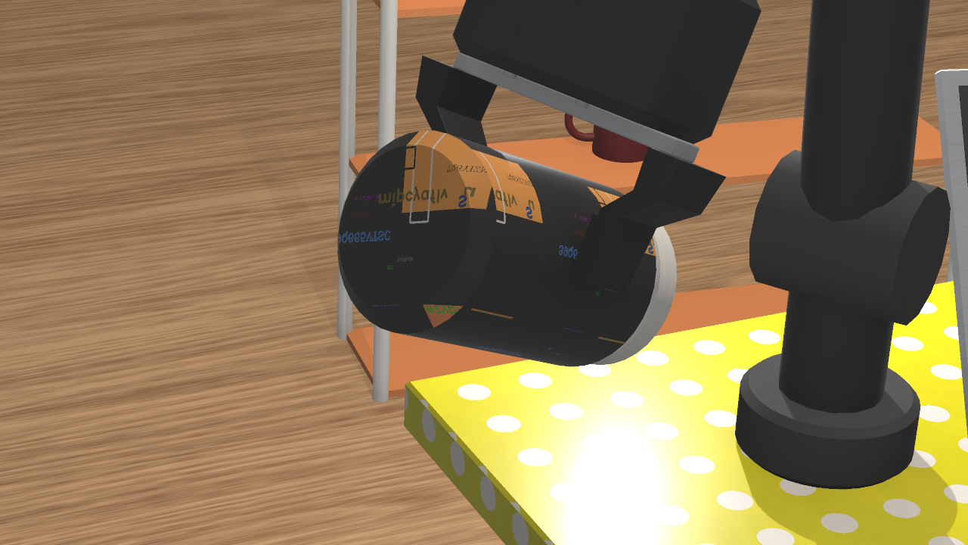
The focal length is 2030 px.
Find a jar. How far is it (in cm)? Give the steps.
Pixel: (491, 255)
Edge pixels: (481, 349), (533, 162)
Span in the image = √((533 - 481)² + (349 - 162)²) = 194 px
Real span ≈ 6.6 cm
Distance from the camera = focal length · real span / span in the image = 2030 · 6.6 / 194 = 69.1 cm
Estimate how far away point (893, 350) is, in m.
1.161
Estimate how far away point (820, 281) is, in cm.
98.6
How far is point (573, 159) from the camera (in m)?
2.411
